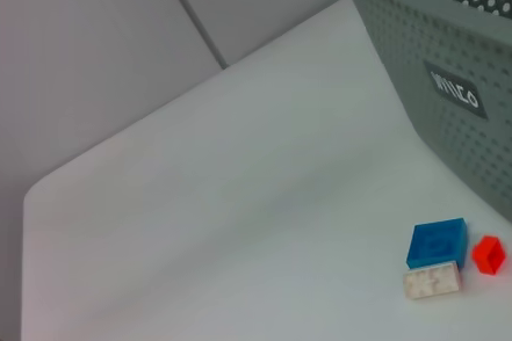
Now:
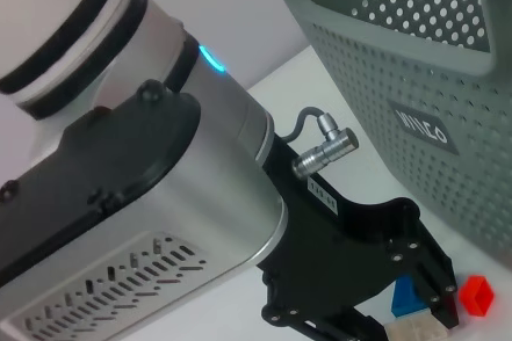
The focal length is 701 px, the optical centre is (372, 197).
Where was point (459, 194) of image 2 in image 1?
[483, 157]
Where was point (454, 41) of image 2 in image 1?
[490, 6]
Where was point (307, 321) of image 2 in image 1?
moved
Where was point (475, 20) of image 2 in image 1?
out of view
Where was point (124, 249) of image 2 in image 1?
moved
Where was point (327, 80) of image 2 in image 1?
[359, 34]
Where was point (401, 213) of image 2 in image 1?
moved
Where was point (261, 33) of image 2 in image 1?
out of view
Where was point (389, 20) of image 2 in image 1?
out of view
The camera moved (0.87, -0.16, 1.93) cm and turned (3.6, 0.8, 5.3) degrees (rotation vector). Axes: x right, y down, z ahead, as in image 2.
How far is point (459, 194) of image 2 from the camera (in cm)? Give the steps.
In image 1: (483, 157)
Lens distortion: small
With the camera's turn undone = (483, 157) rotated by (-3.6, -0.8, -5.3) degrees = (471, 191)
Parallax in x = 471 − 459 = 12 px
Pixels from centre = 471 − 372 = 99 px
Depth = (focal length × move right − pixels from centre × move ahead) ÷ parallax = (701 × 0.87 − 99 × 1.93) ÷ 12 = (609.87 − 191.07) ÷ 12 = 418.8 ÷ 12 = 34.9 cm
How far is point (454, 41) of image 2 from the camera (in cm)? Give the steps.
In image 1: (490, 6)
Lens distortion: small
With the camera's turn undone = (490, 6) rotated by (-3.6, -0.8, -5.3) degrees = (462, 43)
Parallax in x = 462 − 454 = 8 px, too small to triangulate
Depth ≈ 51.0 cm
